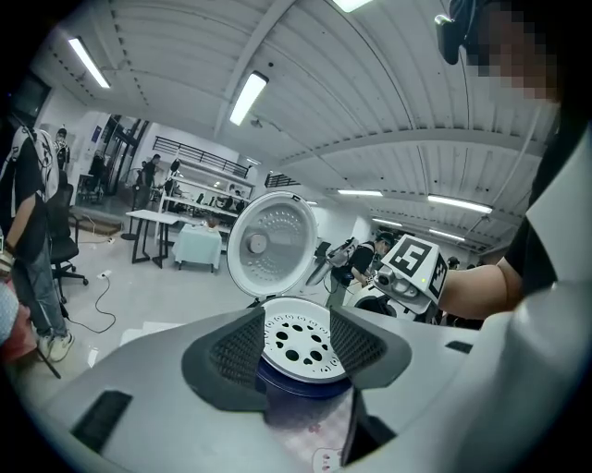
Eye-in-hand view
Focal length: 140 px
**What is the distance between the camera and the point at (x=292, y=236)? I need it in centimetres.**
38.0 centimetres

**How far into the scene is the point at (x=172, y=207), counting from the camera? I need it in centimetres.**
252.5 centimetres

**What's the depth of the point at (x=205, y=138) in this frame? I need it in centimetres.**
252.7 centimetres

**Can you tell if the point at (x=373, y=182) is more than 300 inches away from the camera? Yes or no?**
no

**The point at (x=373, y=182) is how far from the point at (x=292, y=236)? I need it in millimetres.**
3767 millimetres

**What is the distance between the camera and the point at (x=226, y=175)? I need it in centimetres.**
287.3 centimetres

